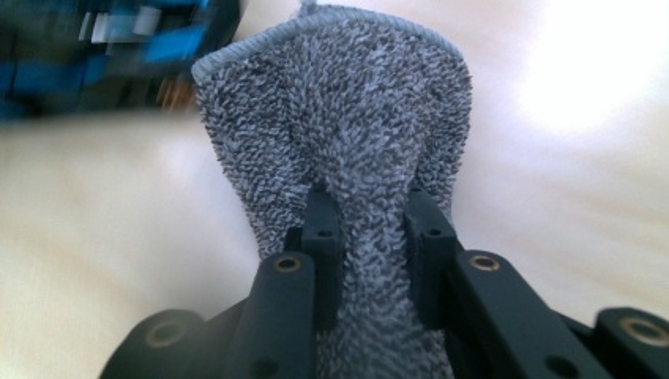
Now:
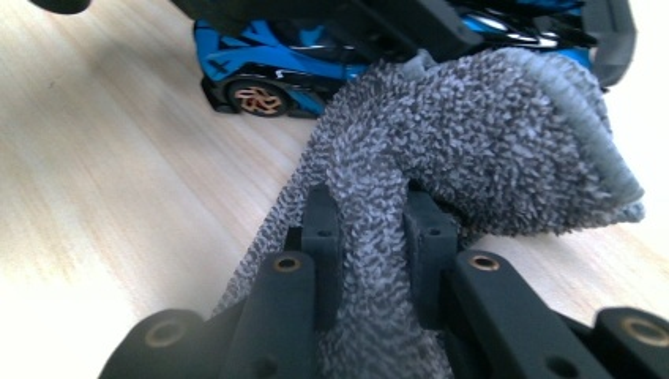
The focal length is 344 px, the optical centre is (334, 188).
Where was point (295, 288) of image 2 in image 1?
on the gripper
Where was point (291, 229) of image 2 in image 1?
on the gripper
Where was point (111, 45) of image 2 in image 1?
out of view
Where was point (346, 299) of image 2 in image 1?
moved
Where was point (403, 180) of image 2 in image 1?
moved
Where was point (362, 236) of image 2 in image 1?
moved
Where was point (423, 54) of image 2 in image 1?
moved
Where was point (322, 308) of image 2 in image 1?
on the gripper
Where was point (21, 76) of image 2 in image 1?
out of view
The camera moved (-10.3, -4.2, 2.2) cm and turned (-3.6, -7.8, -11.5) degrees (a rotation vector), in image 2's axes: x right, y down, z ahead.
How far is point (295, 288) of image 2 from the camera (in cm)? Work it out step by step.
In image 1: it moves with the camera, so can't triangulate
Depth by eye ≈ 5.9 cm
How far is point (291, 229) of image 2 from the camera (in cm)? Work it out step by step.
In image 1: it moves with the camera, so can't triangulate
Depth by eye ≈ 8.7 cm
